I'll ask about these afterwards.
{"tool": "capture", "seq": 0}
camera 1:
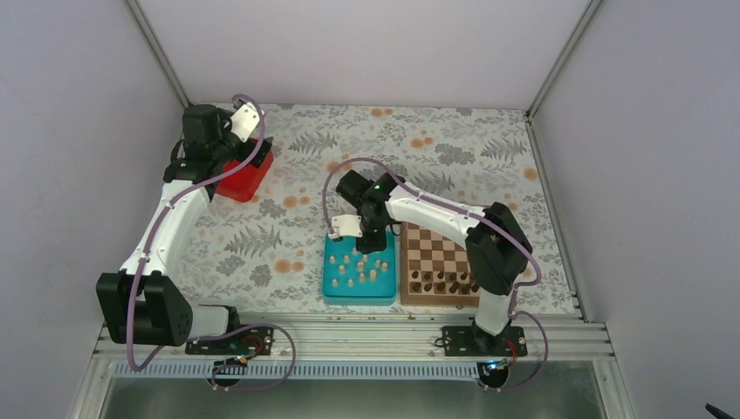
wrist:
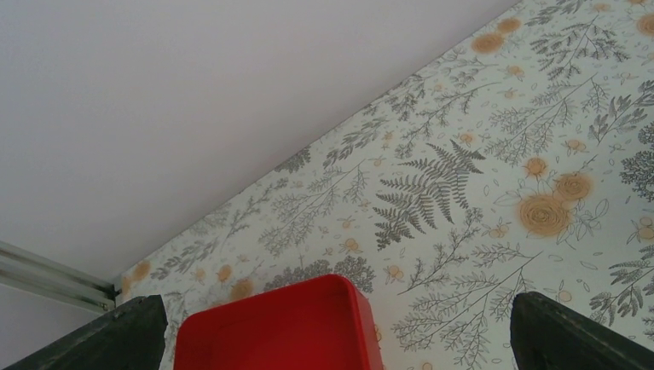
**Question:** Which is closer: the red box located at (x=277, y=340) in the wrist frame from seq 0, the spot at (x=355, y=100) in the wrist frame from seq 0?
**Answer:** The red box located at (x=277, y=340) in the wrist frame from seq 0.

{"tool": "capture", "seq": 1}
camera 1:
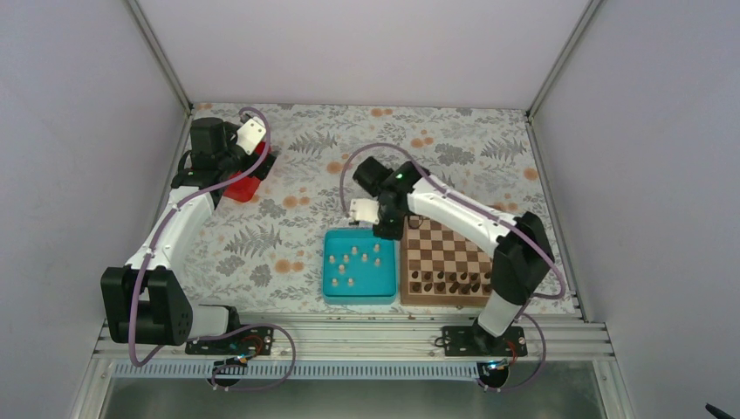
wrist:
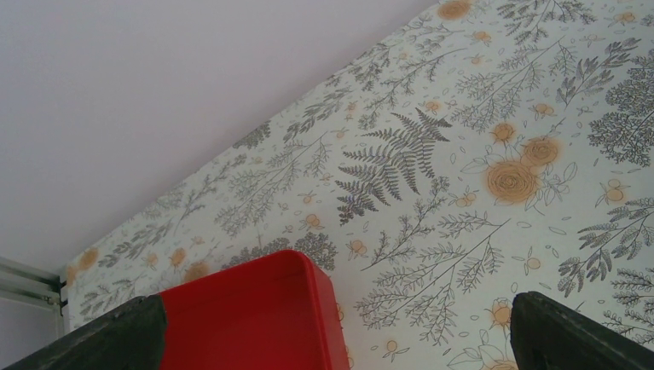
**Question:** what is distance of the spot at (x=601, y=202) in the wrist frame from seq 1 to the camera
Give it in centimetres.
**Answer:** 29.8 centimeters.

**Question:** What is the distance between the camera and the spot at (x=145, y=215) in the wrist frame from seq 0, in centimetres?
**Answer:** 49.4 centimeters.

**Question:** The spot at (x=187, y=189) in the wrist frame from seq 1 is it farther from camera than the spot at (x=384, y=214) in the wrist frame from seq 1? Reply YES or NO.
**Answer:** YES.

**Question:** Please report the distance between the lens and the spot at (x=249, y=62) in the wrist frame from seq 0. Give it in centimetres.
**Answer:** 42.5 centimeters.

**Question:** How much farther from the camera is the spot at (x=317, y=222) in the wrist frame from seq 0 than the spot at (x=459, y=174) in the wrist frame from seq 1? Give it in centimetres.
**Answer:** 8.9 centimeters.

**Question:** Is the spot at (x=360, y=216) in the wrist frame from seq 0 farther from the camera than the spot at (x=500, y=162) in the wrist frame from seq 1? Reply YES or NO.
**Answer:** YES.

